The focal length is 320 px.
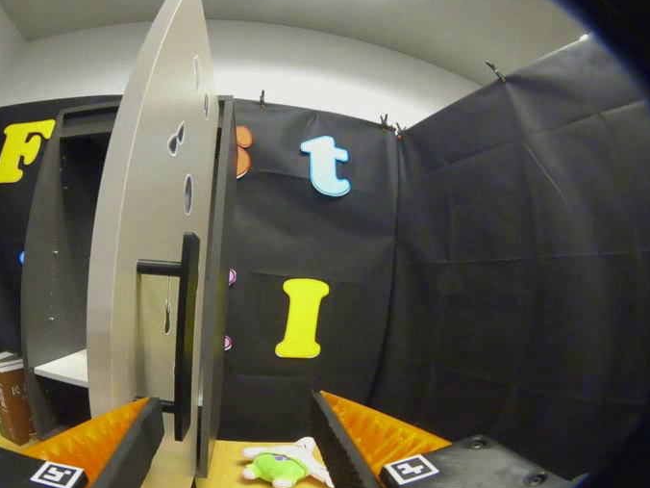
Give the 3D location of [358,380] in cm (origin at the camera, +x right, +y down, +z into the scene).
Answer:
(16.7, 60.7, 113.2)

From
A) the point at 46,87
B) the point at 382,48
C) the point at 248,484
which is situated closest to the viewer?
the point at 248,484

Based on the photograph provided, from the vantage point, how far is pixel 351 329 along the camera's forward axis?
3.733 ft

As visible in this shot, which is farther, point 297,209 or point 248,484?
point 297,209

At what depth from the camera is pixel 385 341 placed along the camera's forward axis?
1.17 metres

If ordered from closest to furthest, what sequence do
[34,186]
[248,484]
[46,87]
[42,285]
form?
1. [42,285]
2. [248,484]
3. [34,186]
4. [46,87]

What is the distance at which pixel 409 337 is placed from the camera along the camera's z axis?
1.08 metres

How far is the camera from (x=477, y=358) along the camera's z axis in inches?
31.36

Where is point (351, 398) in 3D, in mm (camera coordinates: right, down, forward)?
(150, 694, 1118)

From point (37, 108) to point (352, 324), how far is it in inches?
66.18

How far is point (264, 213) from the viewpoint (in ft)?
3.48

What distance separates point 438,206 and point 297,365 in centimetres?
82.8

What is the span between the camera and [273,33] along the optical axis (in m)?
1.47

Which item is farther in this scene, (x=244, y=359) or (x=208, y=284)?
(x=244, y=359)

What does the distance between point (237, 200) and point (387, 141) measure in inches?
29.70

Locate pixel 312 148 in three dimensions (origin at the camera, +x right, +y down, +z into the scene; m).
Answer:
(-0.030, -0.422, 1.166)

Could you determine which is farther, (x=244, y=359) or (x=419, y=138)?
(x=419, y=138)

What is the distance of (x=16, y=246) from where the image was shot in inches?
26.49

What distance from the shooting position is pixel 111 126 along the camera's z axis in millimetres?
465

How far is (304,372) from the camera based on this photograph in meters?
1.06

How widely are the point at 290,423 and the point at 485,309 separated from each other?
84.7 centimetres

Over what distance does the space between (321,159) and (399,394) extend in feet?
3.45

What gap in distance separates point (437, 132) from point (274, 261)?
0.87m
